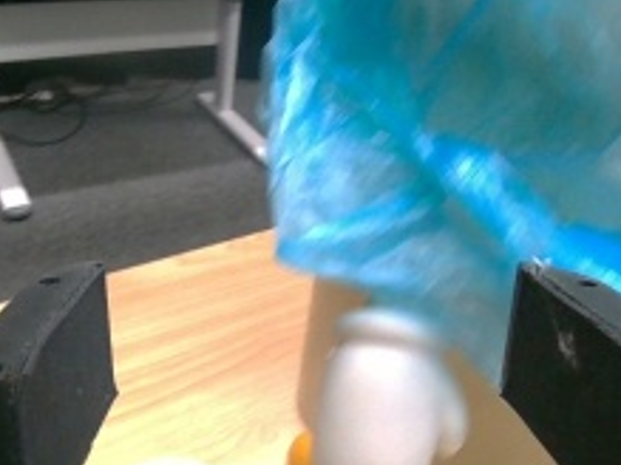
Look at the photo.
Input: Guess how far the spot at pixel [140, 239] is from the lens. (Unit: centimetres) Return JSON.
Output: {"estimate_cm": 148.0}
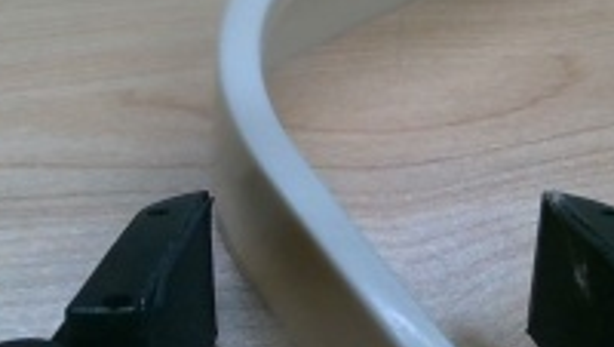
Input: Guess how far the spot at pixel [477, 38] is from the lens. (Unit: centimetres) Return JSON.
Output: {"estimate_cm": 15.2}
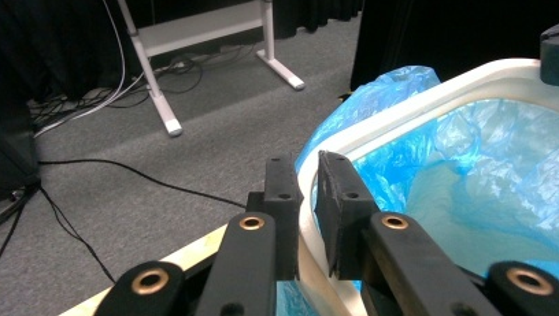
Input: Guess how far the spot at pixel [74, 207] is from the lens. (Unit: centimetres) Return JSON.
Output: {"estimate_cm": 121.8}
